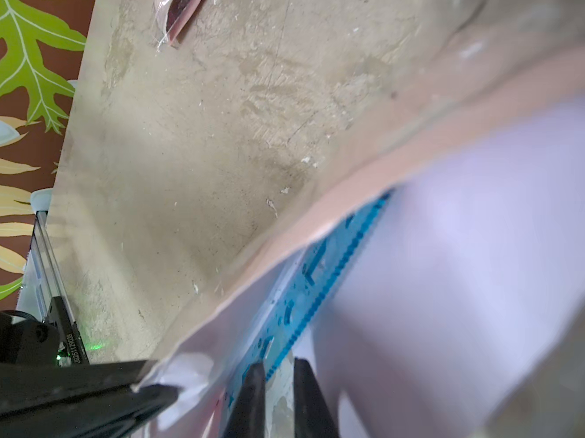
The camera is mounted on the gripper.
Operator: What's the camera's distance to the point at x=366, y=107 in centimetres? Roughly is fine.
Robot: 14 cm
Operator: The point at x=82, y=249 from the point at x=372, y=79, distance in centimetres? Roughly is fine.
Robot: 40 cm
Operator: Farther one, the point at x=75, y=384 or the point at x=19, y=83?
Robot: the point at x=19, y=83
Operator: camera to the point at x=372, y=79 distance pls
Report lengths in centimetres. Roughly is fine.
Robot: 14 cm
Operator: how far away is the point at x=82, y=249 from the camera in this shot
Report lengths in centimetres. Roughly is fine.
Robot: 37 cm
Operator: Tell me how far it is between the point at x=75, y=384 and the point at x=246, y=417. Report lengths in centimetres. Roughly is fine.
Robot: 5 cm
